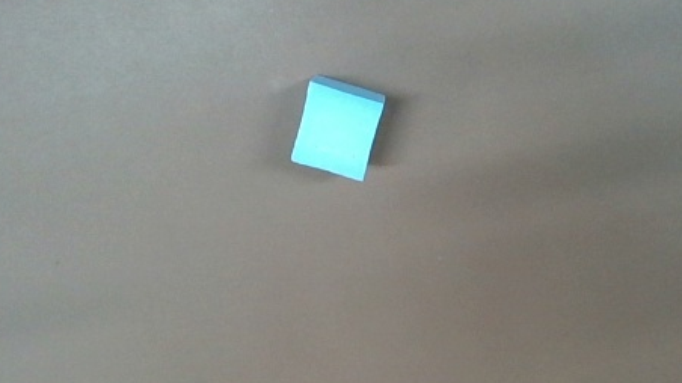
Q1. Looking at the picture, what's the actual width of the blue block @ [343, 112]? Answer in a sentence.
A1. It measures about 2.2 inches.

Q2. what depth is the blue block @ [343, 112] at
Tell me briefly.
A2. Approximately 17.2 inches.

